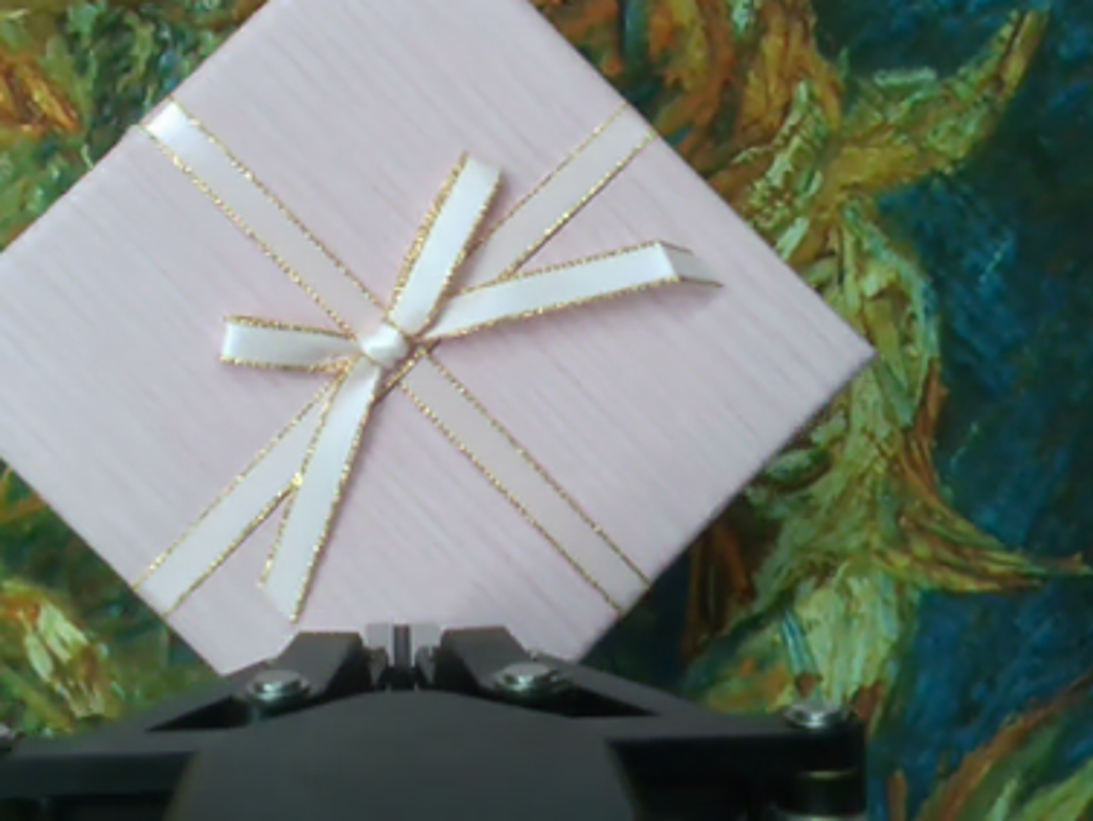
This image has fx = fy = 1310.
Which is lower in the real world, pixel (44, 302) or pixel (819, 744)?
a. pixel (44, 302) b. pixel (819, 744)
a.
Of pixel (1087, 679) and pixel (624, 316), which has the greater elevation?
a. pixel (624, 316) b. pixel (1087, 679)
a.
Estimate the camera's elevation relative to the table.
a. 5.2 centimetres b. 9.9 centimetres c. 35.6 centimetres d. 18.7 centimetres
c.
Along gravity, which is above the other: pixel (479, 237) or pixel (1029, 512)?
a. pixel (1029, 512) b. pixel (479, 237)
b.
